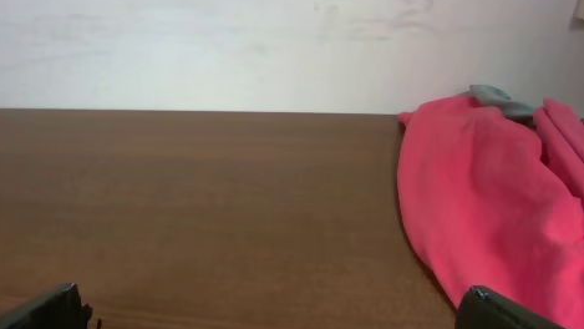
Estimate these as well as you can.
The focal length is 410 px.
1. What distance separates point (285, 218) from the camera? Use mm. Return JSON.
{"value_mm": 401}
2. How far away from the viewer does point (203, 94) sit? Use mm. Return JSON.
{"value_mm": 622}
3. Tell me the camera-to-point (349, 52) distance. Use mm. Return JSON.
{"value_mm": 580}
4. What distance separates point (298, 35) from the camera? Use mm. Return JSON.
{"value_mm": 570}
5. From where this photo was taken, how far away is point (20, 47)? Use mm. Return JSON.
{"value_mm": 594}
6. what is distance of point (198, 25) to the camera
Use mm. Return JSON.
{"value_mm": 568}
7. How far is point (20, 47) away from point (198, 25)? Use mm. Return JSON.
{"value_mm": 287}
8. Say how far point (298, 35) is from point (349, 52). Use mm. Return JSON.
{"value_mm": 77}
